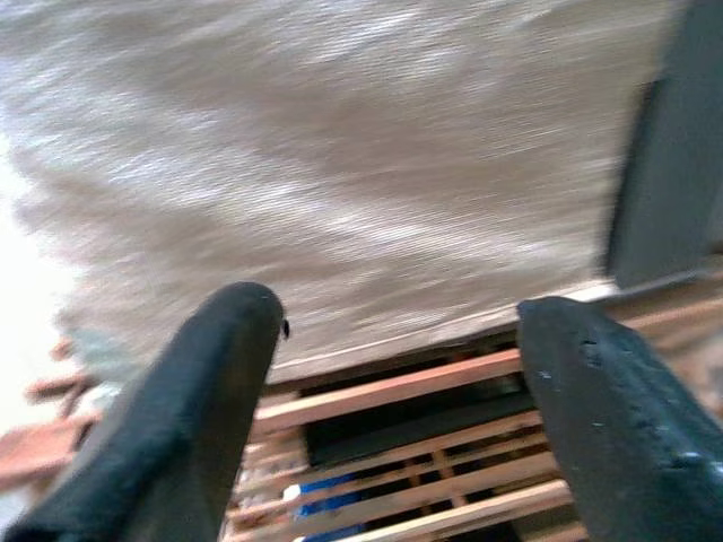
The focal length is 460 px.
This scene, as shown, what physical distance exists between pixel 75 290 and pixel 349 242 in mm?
143

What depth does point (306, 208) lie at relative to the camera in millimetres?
233

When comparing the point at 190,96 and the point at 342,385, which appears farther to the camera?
the point at 342,385

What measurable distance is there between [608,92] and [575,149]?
1.28 inches

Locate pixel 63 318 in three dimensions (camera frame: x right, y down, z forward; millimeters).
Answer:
(-156, 29, 239)

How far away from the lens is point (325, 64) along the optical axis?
0.654 feet

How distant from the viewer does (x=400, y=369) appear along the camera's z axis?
31.3 cm

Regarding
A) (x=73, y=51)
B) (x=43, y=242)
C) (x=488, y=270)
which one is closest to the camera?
(x=73, y=51)

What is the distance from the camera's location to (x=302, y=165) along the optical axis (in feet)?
0.73

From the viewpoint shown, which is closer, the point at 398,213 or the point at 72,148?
the point at 72,148

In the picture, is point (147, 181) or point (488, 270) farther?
point (488, 270)

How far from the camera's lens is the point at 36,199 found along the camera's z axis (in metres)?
0.21

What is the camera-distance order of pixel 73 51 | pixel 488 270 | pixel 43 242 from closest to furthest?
1. pixel 73 51
2. pixel 43 242
3. pixel 488 270

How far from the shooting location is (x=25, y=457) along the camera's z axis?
0.871ft

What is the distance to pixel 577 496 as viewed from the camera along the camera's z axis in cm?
7.7

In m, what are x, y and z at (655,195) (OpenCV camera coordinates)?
(0.191, -0.044, 0.295)

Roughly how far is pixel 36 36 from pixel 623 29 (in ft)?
0.85

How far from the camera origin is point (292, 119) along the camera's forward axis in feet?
0.69

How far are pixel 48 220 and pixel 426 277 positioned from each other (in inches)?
7.76

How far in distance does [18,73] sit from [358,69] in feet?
0.45

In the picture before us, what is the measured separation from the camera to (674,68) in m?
0.25

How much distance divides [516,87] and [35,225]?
0.792 ft

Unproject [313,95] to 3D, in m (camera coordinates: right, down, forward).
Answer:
(-0.021, -0.076, 0.205)
